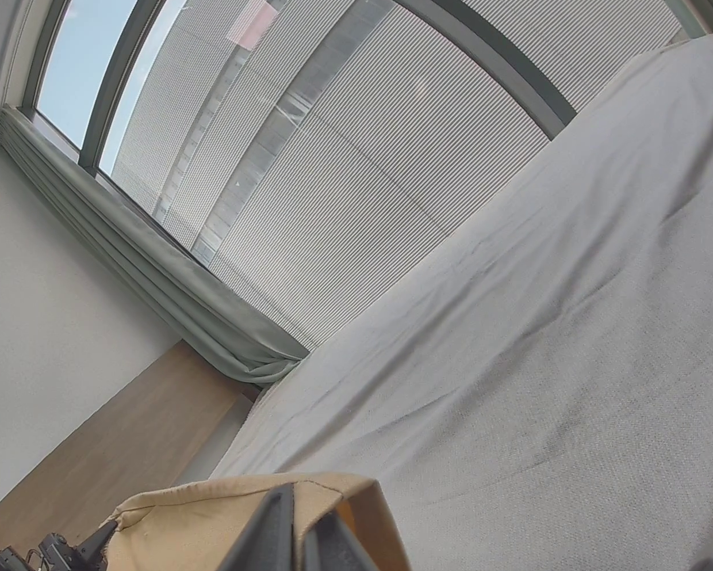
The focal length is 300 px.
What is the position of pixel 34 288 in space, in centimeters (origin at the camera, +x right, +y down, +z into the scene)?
(-142.4, -4.9, 85.9)

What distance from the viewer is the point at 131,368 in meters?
0.986

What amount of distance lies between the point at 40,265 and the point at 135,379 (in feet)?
2.654

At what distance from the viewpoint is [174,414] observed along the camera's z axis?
95.7 cm

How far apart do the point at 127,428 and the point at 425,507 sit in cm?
109.3

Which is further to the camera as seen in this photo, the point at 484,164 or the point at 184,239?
the point at 184,239

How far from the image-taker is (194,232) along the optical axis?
50.29 inches

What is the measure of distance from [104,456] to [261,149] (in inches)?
50.60

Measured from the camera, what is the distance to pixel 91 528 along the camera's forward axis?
474 millimetres

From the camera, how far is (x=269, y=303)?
4.350ft

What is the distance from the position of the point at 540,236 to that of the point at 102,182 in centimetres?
194.9

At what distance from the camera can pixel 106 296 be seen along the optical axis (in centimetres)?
112.5

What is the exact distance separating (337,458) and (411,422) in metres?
0.140

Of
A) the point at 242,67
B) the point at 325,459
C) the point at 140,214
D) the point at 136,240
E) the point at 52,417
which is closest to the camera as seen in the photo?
the point at 325,459

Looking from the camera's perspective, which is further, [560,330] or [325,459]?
[325,459]

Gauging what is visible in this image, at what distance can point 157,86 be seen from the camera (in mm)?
1061

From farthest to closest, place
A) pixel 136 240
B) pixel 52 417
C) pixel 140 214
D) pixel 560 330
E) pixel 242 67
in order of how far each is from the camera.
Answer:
pixel 140 214
pixel 136 240
pixel 242 67
pixel 52 417
pixel 560 330

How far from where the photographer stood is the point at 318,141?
106.7 centimetres

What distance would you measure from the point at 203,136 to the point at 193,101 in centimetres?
17.0

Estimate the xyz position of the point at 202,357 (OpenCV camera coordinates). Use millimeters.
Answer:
(-712, 324, 1235)

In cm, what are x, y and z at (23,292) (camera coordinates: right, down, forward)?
(-144.1, -3.7, 80.4)

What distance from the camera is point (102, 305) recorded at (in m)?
1.078
